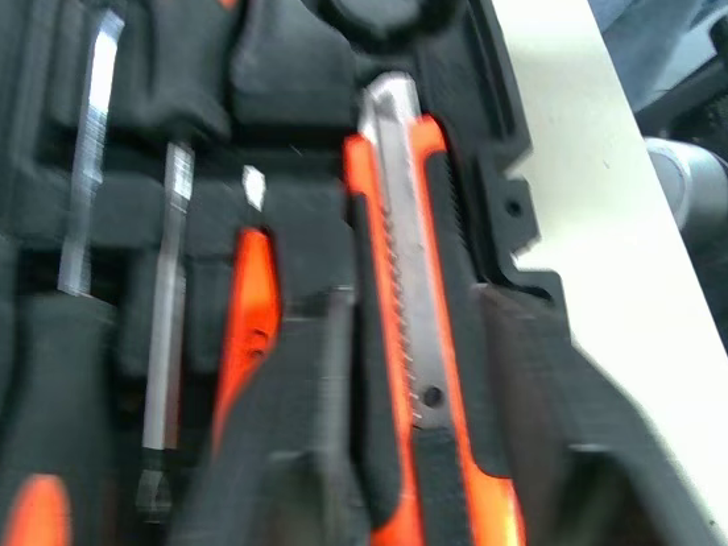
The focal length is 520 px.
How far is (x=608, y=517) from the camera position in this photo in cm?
6.2

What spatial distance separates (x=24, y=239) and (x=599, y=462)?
129 mm

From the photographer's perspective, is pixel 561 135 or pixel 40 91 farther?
pixel 561 135

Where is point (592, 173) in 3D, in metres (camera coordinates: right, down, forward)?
(0.084, -0.037, 0.190)

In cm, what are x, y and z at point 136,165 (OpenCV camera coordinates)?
(-6.2, -3.0, 14.4)

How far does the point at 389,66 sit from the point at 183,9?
6.3cm

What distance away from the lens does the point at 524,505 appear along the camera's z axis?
0.248ft

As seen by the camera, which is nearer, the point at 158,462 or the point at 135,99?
the point at 158,462

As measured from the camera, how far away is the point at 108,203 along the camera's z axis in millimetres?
130

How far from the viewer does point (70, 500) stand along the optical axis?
0.105 meters

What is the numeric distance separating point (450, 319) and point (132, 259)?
0.266ft

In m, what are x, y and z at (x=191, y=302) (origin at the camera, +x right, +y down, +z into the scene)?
(-0.042, 0.007, 0.129)

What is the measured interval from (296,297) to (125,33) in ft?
0.307

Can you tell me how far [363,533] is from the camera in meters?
0.120

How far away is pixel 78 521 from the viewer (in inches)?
4.11

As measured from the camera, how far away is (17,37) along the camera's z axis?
0.445ft

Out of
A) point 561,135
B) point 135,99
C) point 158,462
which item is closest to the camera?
point 158,462

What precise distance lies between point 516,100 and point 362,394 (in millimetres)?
100

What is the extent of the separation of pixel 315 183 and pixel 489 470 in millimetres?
86

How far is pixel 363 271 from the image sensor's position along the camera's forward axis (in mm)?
141

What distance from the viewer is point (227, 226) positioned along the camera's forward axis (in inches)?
5.26

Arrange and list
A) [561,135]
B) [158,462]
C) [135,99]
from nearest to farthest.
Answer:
[158,462], [135,99], [561,135]

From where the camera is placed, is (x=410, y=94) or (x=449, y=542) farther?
(x=410, y=94)
